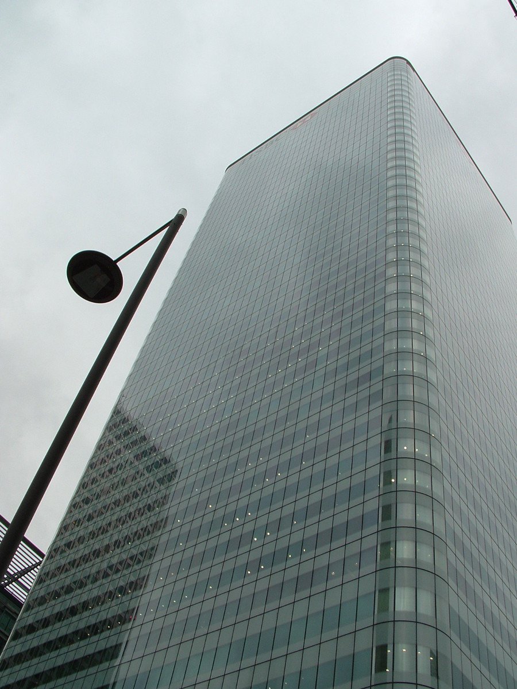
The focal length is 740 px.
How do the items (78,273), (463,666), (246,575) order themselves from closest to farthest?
(78,273), (463,666), (246,575)

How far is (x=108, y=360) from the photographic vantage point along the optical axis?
1058 centimetres

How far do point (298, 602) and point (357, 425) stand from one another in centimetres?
1872

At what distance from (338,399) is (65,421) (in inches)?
2779

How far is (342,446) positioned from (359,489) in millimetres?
7338

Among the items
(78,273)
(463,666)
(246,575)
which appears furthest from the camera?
(246,575)

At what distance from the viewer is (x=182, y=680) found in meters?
64.6

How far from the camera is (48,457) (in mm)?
9320

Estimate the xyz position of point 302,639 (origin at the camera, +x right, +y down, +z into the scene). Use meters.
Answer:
(3.45, 23.17, 58.09)

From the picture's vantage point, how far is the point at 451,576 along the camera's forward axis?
190 ft

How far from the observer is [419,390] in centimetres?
7125

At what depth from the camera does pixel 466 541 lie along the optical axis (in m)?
64.2

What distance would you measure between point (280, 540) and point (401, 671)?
2123 centimetres

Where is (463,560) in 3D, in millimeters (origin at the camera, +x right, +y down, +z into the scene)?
(17140, 18003, 61844)

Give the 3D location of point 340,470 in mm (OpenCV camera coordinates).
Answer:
(7801, 11933, 70125)

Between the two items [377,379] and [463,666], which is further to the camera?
[377,379]

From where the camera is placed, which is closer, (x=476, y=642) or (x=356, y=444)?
(x=476, y=642)

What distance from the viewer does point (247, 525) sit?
74812 mm

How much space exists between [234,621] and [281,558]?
6.78 meters

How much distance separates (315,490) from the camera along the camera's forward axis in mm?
70875

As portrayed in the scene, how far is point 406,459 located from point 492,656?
1680 cm

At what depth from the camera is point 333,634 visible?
56.2 meters

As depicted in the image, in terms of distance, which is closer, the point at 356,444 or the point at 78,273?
the point at 78,273
